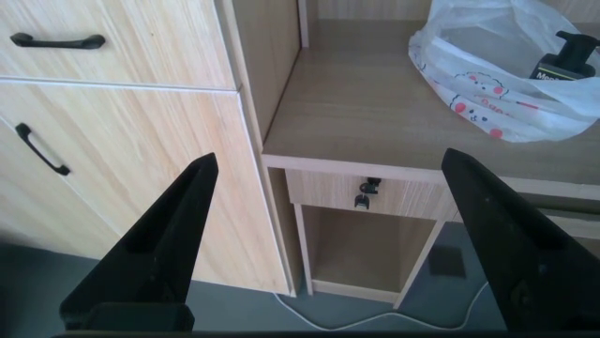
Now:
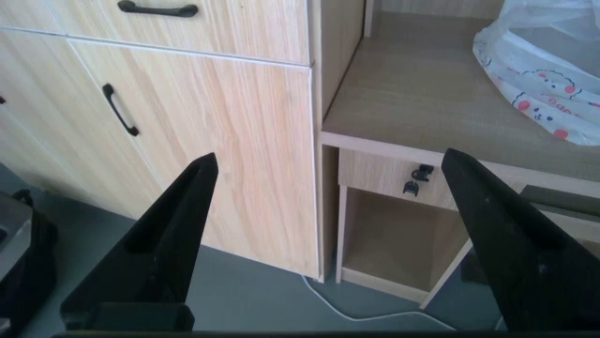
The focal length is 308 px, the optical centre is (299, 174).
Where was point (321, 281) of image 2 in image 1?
[293, 295]
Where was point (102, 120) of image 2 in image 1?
[26, 161]
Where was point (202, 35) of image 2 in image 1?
[115, 66]
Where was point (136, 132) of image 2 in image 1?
[66, 171]
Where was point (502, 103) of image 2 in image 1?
[441, 107]
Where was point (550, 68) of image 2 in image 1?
[479, 70]
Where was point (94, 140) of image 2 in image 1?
[21, 182]
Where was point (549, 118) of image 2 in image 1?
[484, 119]
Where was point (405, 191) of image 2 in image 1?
[356, 204]
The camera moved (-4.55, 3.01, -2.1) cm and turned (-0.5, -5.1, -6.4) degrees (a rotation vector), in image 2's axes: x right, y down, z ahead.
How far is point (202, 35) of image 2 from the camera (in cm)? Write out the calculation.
In image 1: (115, 66)
Lens distortion: small
Without the rotation = (115, 66) rotated by (0.5, 5.1, 6.4) degrees = (162, 50)
Disparity in x = 162 − 202 = -40 px
Pixels from centre = 162 − 299 = -137 px
Depth = (focal length × move right − pixels from centre × move ahead) ÷ disparity = (308 × (-4.55) − (-137) × (-2.1)) ÷ (-40) = (-1401.4 − 287.7) ÷ (-40) = -1689.1 ÷ (-40) = 42.2 cm
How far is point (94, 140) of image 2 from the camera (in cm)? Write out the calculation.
In image 1: (21, 182)
Lens distortion: small
Without the rotation = (21, 182) rotated by (0.5, 5.1, 6.4) degrees = (68, 151)
Disparity in x = 68 − 94 = -26 px
Pixels from centre = 68 − 299 = -231 px
Depth = (focal length × move right − pixels from centre × move ahead) ÷ disparity = (308 × (-4.55) − (-231) × (-2.1)) ÷ (-26) = (-1401.4 − 485.1) ÷ (-26) = -1886.5 ÷ (-26) = 72.6 cm
